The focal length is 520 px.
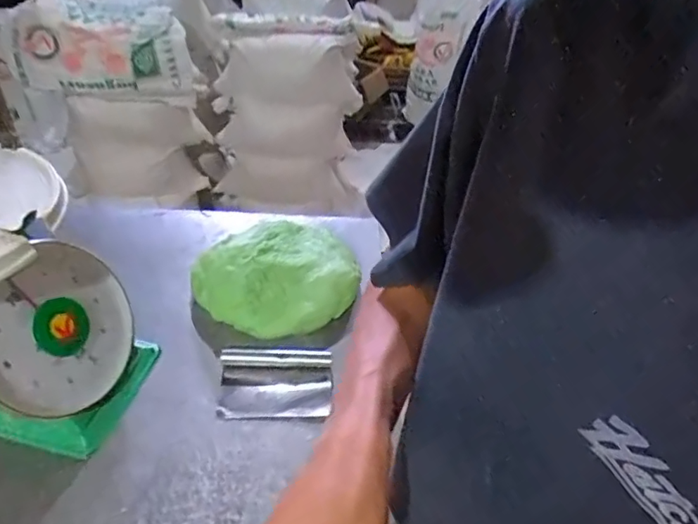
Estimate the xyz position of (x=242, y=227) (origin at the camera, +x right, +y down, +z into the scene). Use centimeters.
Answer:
(-19.8, -6.3, 97.0)

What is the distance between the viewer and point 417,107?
2.833 meters

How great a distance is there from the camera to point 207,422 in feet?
2.148

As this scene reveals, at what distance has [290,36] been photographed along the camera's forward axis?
1449 millimetres

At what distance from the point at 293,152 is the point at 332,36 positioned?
1.219ft

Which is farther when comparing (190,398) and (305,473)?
(190,398)

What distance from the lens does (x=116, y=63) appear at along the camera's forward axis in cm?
129.2

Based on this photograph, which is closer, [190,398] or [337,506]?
[337,506]

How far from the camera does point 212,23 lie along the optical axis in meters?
1.504

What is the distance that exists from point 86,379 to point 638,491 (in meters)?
0.599

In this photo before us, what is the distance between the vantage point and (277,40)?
4.749ft

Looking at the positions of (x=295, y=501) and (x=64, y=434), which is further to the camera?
(x=64, y=434)

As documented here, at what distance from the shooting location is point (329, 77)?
157.9 centimetres

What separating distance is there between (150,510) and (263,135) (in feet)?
3.905

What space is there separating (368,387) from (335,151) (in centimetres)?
151.9

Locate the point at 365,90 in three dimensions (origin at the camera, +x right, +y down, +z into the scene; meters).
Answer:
(0.081, -0.844, 2.578)

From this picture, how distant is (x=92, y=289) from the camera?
25.63 inches

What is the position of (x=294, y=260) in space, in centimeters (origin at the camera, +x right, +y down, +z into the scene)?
(-8.3, -0.3, 79.3)

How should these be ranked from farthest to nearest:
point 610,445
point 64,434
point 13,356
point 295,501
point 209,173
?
point 209,173
point 64,434
point 13,356
point 295,501
point 610,445

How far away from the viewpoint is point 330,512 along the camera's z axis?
0.820 ft

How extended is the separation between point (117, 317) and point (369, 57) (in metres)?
2.391

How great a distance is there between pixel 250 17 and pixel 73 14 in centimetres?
45.6

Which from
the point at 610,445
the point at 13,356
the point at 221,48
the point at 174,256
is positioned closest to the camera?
the point at 610,445
